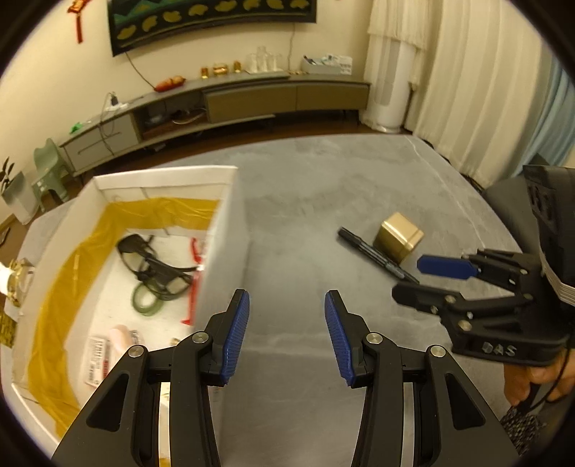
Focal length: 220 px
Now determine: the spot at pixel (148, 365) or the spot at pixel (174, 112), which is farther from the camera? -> The spot at pixel (174, 112).
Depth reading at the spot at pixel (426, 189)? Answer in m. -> 0.385 metres.
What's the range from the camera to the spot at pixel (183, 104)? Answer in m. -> 1.287 metres.
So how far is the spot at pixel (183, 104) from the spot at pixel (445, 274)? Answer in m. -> 1.755 metres.
